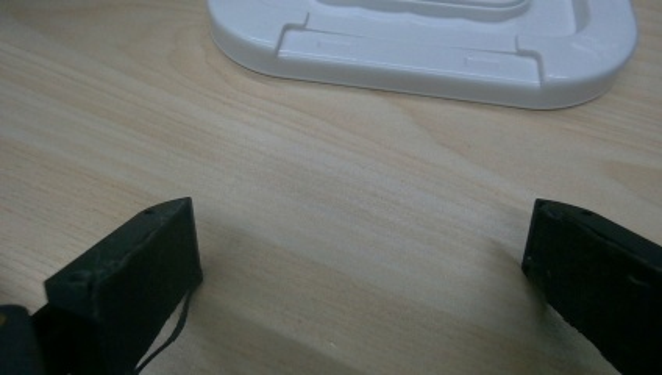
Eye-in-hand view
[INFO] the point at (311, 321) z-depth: 9.1 cm.
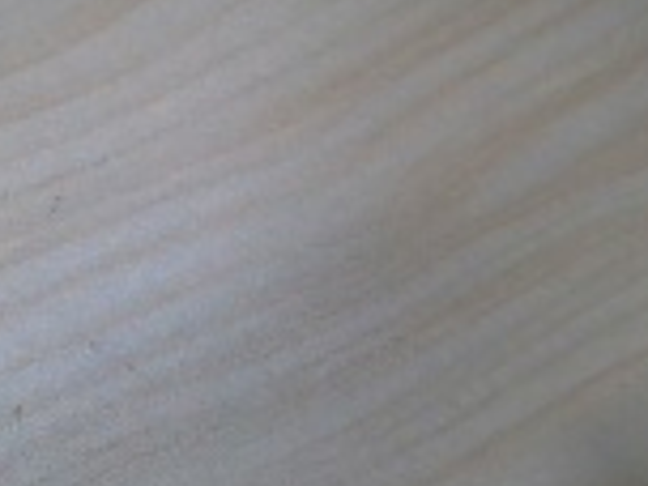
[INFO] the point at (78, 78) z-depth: 12.3 cm.
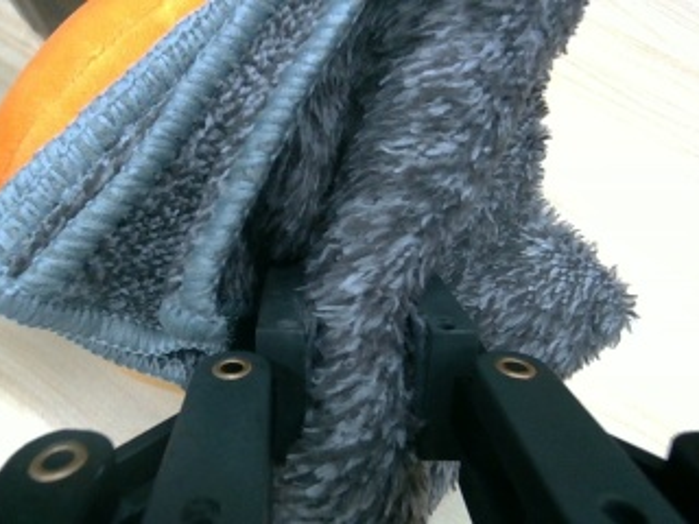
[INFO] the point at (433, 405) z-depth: 7.6 cm.
